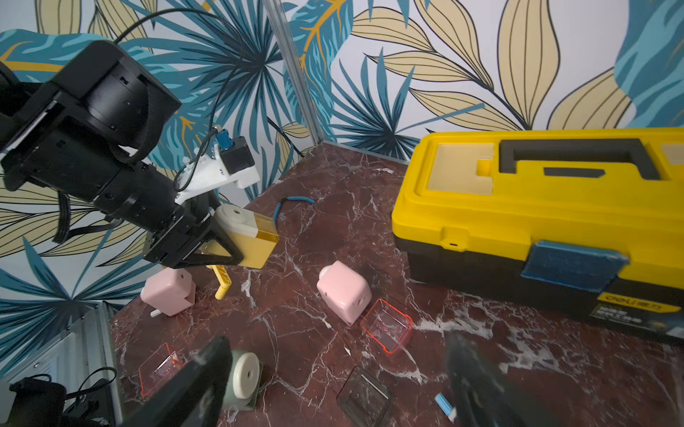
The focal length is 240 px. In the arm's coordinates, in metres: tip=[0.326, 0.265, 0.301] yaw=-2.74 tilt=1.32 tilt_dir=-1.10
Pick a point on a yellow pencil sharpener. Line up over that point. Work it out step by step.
Yellow pencil sharpener: at (247, 236)
Going straight down, the gripper lands: below the picture
Offset right in the picture: about -0.147 m
Offset up in the picture: about 0.176 m
Picture right, in the arm's axes = (cos(yaw), sin(yaw)) = (cos(-2.74), sin(-2.74)) = (-0.920, -0.391)
Picture up, in the arm's axes = (-sin(yaw), cos(yaw)) = (0.391, -0.920)
Move = offset right * picture right + offset up * picture up = -0.147 * (-0.920, -0.391) + 0.176 * (0.391, -0.920) = (0.204, -0.104) m
New position = tip + move = (0.326, 0.265) + (0.204, -0.104) = (0.530, 0.161) m
Distance to move = sqrt(0.204^2 + (-0.104)^2) = 0.229 m
Lined up already (within 0.02 m)? 0.229 >= 0.02, so no
